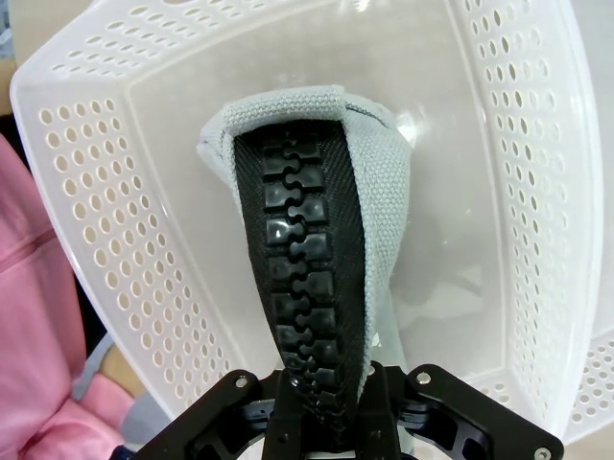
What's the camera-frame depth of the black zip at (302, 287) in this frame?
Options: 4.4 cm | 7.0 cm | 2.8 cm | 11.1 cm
7.0 cm
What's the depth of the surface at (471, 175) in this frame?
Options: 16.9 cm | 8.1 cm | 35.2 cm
16.9 cm
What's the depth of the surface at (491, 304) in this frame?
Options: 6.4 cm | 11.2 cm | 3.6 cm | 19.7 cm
19.7 cm
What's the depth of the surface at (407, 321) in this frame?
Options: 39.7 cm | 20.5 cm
20.5 cm
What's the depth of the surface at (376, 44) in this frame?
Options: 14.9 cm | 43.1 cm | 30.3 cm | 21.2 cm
14.9 cm
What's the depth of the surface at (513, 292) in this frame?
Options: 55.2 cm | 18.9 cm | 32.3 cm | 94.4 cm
18.9 cm
